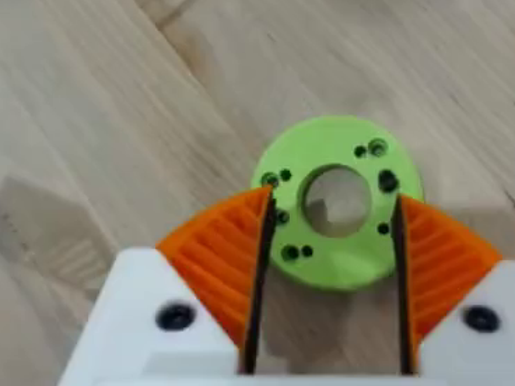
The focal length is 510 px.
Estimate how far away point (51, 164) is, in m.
0.301
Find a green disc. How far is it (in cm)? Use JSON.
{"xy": [342, 263], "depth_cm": 25.3}
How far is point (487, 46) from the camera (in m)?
0.281
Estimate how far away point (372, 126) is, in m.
0.261
